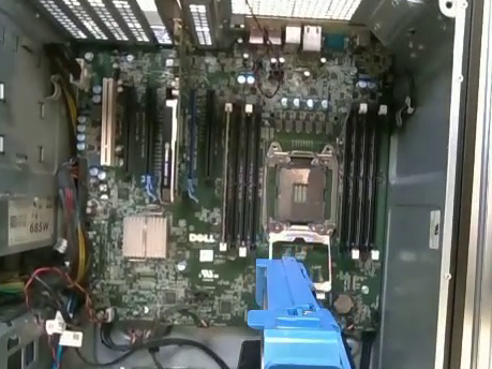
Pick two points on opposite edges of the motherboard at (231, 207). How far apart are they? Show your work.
Physical size ≈ 29.1 cm
Endpoints: (230, 324), (234, 46)
Apparent size = √((234 - 230)² + (324 - 46)²) = 278 px
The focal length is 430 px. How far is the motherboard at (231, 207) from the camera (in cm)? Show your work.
Depth = focal length × physical size / apparent size = 430 × 29.1 / 278 = 45.0 cm
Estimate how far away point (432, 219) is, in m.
0.35
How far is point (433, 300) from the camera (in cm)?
33.1
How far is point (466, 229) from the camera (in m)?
0.31
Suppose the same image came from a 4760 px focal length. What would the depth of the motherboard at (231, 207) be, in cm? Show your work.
Depth = focal length × physical size / apparent size = 4760 × 29.1 / 278 = 498.3 cm
